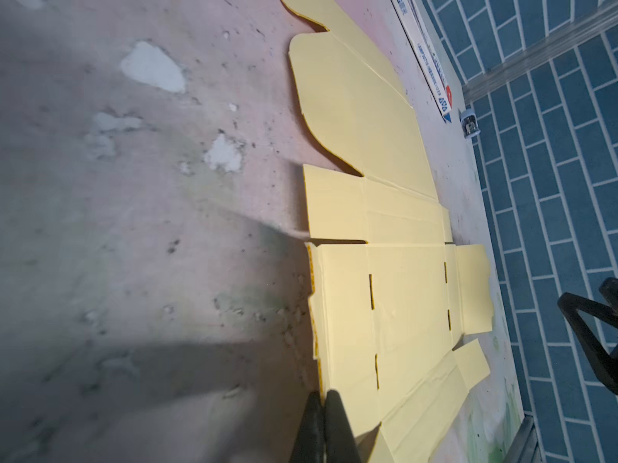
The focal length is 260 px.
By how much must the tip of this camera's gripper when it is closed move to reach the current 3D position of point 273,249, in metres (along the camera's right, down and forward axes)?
(-0.020, -0.049, 0.034)

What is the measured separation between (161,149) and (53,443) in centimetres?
8.5

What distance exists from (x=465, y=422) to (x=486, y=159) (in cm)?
62.7

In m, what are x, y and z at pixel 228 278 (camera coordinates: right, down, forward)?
(-0.032, 0.018, 0.104)

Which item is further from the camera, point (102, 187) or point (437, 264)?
point (437, 264)

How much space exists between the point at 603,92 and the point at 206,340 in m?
0.835

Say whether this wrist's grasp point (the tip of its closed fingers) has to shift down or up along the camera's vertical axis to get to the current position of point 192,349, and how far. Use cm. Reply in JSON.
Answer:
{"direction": "up", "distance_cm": 2.0}

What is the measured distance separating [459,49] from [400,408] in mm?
759

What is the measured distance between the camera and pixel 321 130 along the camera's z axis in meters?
0.168

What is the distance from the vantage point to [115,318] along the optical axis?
7.7 cm

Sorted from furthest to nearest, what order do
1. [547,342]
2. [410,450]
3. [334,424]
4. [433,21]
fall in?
[433,21] → [547,342] → [410,450] → [334,424]

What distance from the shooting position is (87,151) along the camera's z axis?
0.085 metres

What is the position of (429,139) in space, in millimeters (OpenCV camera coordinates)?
(165, -116, 358)

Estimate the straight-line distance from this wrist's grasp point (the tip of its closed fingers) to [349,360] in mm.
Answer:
42

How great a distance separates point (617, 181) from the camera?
48.0 cm

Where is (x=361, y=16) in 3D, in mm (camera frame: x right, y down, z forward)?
(53, -198, 272)

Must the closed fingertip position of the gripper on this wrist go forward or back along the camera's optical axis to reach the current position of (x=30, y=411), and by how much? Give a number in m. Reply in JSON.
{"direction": "back", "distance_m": 0.028}

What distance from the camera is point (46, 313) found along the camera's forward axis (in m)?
0.069

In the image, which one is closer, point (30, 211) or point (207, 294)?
point (30, 211)

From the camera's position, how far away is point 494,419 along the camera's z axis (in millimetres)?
309

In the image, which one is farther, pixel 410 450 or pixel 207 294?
pixel 410 450

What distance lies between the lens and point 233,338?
9.9 centimetres

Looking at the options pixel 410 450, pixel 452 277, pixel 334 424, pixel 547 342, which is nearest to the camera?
pixel 334 424

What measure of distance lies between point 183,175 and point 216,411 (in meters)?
0.081

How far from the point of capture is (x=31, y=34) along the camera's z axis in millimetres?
84

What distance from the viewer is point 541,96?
2.000 ft

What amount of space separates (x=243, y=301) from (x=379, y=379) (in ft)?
0.314
